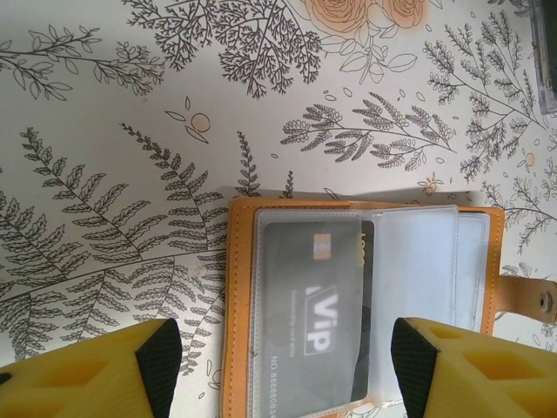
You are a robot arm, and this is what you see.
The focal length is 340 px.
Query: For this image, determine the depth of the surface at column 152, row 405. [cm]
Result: Looks like 7.6 centimetres.
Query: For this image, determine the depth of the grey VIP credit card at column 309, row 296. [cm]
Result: Looks like 14.5 centimetres.
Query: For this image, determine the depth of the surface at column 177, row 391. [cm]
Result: Looks like 13.5 centimetres.
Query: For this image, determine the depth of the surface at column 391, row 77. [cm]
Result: Looks like 17.1 centimetres.
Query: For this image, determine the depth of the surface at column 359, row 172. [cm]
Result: Looks like 16.6 centimetres.
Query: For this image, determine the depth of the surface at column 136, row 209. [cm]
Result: Looks like 12.4 centimetres.
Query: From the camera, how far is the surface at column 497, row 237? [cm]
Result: Its depth is about 18.9 centimetres.
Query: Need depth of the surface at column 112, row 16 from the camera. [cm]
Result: I'd estimate 11.7 centimetres.
